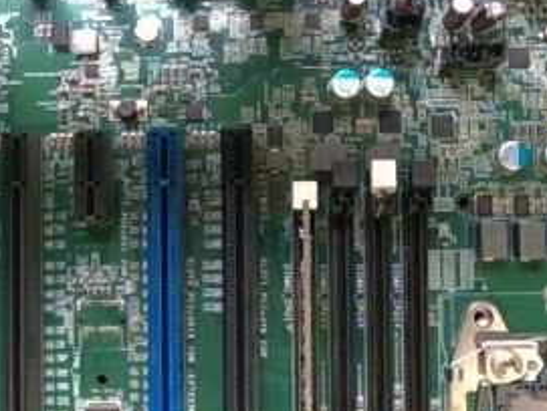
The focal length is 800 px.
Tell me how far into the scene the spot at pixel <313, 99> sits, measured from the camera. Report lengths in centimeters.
22.7 cm
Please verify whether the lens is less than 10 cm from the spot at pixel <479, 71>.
nope
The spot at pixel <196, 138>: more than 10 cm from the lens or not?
yep
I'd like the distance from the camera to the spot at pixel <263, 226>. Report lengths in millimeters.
225 mm
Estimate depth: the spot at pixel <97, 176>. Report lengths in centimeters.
21.7 cm
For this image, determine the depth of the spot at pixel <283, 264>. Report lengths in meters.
0.224 m
